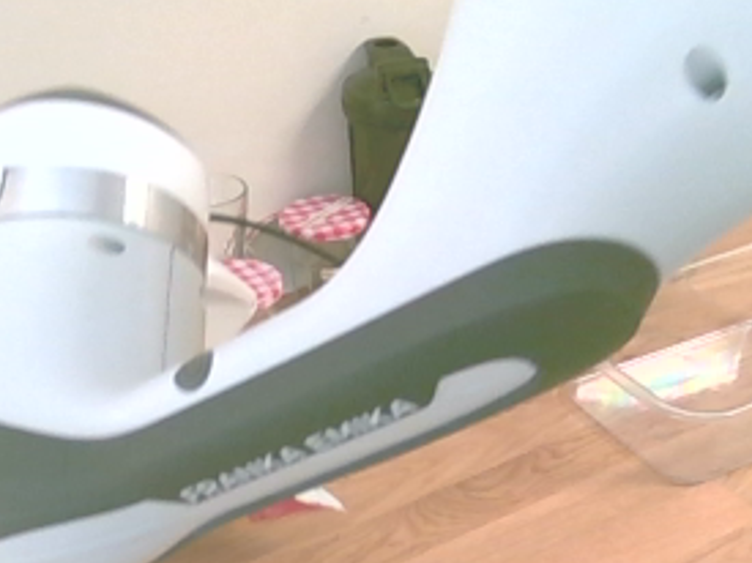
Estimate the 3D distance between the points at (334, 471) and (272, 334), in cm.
5.4
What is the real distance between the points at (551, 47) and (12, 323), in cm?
18.9
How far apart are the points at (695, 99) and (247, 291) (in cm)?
34.6
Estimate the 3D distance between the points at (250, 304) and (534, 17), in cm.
33.8
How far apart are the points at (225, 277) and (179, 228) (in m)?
0.16
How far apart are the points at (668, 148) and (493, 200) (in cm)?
4.0
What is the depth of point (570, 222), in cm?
25.3
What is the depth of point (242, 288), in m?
0.56
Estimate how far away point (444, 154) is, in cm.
26.3
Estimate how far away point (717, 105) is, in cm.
24.0
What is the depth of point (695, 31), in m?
0.23
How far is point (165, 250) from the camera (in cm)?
37.3
